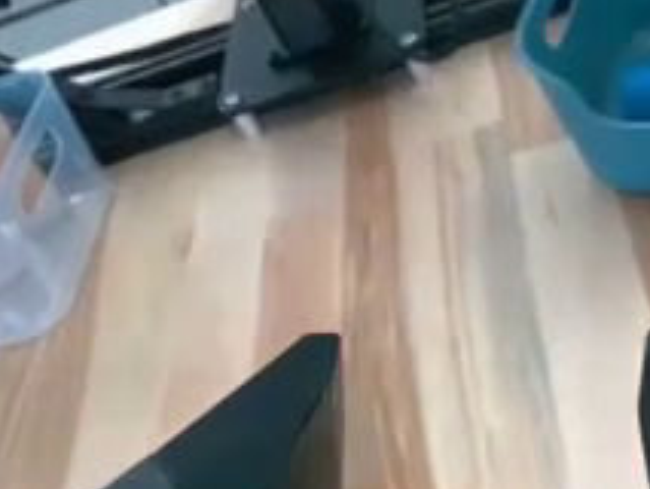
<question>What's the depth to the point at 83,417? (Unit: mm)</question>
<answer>478</answer>
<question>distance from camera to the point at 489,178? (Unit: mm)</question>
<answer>482</answer>
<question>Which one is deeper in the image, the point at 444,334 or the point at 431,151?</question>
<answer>point at 431,151</answer>
